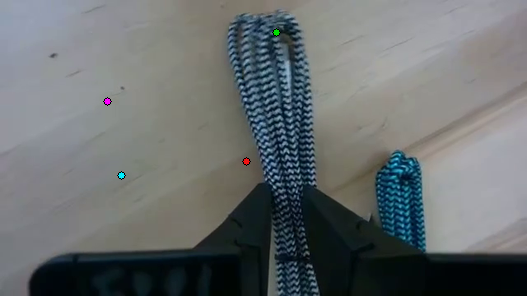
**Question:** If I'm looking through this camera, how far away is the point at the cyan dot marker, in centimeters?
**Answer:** 10.2 cm

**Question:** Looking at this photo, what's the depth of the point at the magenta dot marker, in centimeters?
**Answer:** 9.8 cm

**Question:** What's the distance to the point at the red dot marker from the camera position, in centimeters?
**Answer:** 10.7 cm

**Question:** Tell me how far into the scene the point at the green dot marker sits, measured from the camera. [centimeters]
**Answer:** 9.5 cm

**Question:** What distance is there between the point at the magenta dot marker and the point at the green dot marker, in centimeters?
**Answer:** 6.8 cm

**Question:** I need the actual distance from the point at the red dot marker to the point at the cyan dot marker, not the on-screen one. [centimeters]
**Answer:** 4.8 cm

